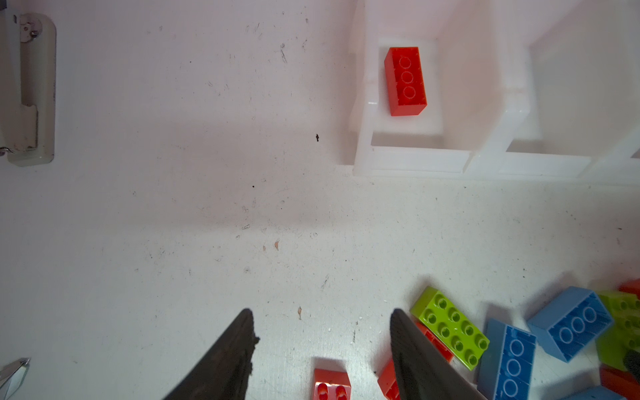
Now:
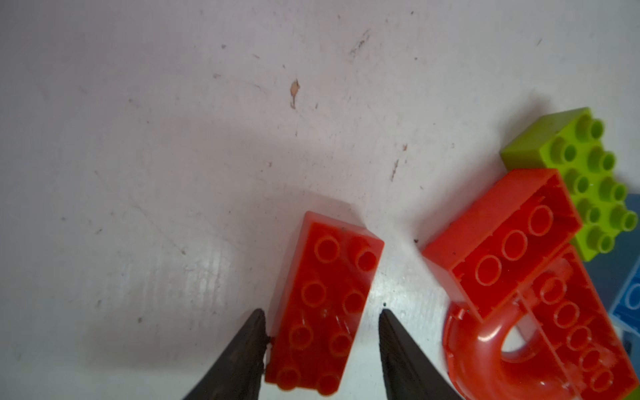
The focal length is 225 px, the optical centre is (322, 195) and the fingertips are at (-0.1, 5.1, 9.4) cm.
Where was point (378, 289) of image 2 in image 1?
out of view
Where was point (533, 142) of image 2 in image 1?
[418, 310]
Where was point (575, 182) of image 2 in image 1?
[441, 332]
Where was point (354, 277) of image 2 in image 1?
out of view
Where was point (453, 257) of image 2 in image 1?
[386, 386]
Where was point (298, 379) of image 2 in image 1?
out of view
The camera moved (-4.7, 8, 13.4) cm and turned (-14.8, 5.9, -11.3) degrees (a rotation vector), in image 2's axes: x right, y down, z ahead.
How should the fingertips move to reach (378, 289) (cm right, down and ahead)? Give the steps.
Same point in image 1: out of view, so can't triangulate
Depth ≈ 11.4 cm
Right of the camera ≈ 2.8 cm
Down from the camera ≈ 4.4 cm
Offset = (right, down, depth) − fingertips = (2.8, 4.4, 11.4) − (-0.1, 5.1, 9.4) = (2.9, -0.7, 2.0) cm
Between the fingers? no
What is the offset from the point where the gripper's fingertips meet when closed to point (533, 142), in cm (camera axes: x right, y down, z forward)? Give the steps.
Same point in image 1: (418, 310)
Lens distortion: small
With the camera's turn undone = (418, 310) rotated by (14.8, -5.9, 11.3) degrees = (368, 254)
Disparity in x = 368 − 533 = -165 px
Pixels from centre = 368 − 322 = 46 px
Depth = (focal length × move right − pixels from centre × move ahead) ÷ disparity = (225 × (-4.7) − 46 × 13.4) ÷ (-165) = (-1057.5 − 616.4) ÷ (-165) = -1673.9 ÷ (-165) = 10.1 cm
Right of the camera = (x − centre x) × depth ÷ focal length = (533 − 322) × 10.1 ÷ 225 = 9.5 cm
Down from the camera = (y − centre y) × depth ÷ focal length = (142 − 195) × 10.1 ÷ 225 = -2.4 cm
Offset = (right, down, depth) − fingertips = (9.5, -2.4, 10.1) − (-0.1, 5.1, 9.4) = (9.6, -7.5, 0.7) cm
Between the fingers? no
